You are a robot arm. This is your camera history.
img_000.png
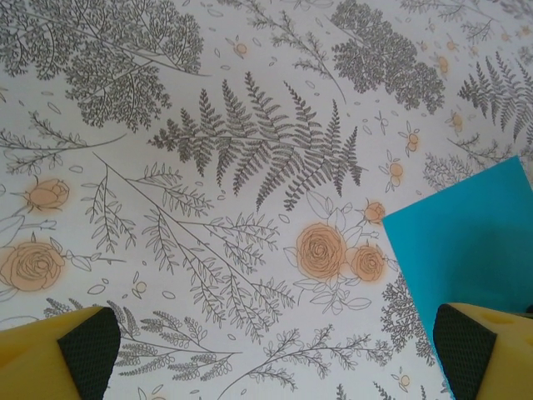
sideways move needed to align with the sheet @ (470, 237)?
right by 7.0 inches
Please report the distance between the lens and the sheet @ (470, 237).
about 11.3 inches
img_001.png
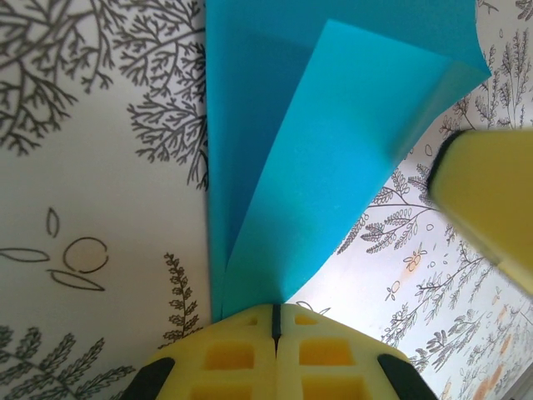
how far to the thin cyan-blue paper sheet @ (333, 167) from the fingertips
about 1.8 inches
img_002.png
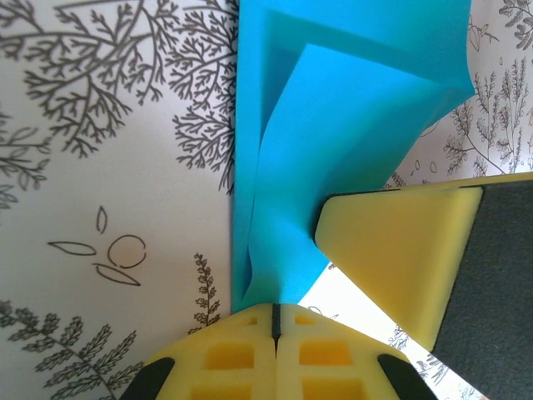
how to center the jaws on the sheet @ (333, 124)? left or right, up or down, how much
right by 0.6 inches; up by 2.0 inches
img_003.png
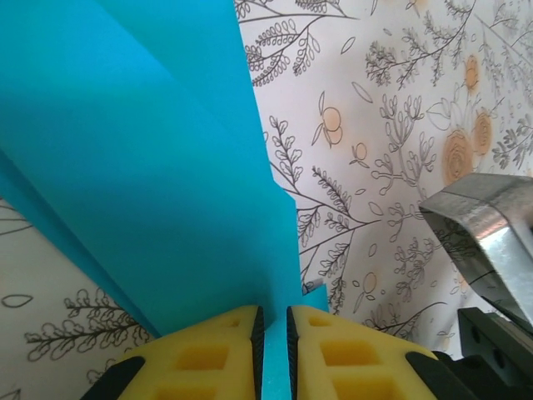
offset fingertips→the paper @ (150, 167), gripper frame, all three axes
left by 1.1 inches; up by 1.8 inches; forward by 0.0 inches
